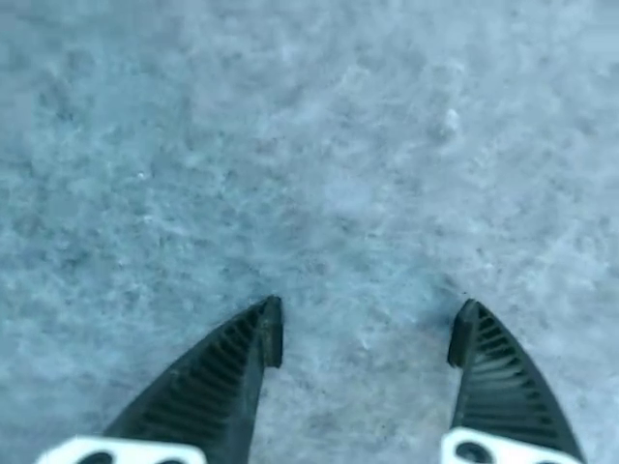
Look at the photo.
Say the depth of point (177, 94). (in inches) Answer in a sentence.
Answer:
The image puts point (177, 94) at a depth of 4.3 in.
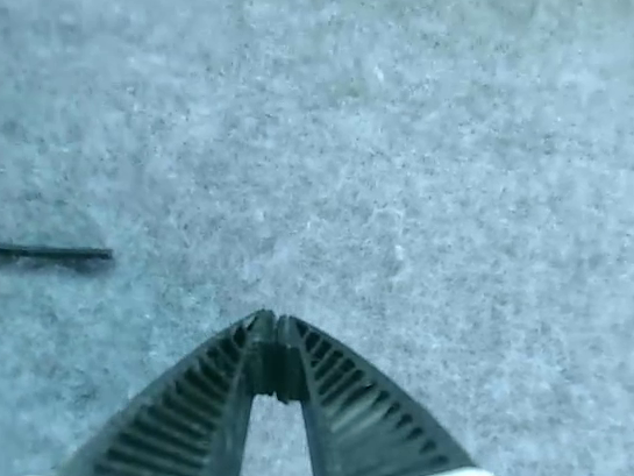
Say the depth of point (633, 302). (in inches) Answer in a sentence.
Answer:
The image puts point (633, 302) at a depth of 6.8 in.
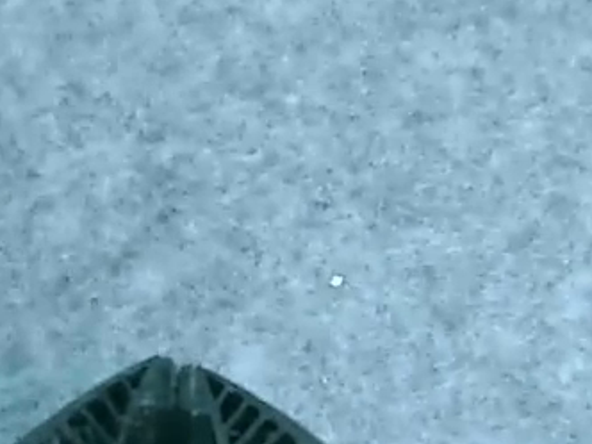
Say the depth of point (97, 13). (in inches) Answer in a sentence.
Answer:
The image puts point (97, 13) at a depth of 5.8 in.
